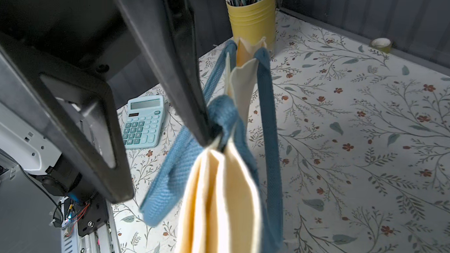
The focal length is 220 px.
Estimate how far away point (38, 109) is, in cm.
7.9
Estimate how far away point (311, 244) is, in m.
0.340
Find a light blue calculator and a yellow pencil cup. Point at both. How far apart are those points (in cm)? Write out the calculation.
Light blue calculator: at (146, 108), depth ≈ 61.7 cm
Yellow pencil cup: at (253, 18), depth ≈ 51.0 cm
Gap in the image plane ≈ 32.4 cm
Depth gap = 61.7 - 51.0 = 10.7 cm
Straight-line distance = √(gap in the image plane² + depth gap²) = √(32.4² + 10.7²) = 34.1 cm
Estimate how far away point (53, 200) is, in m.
0.563
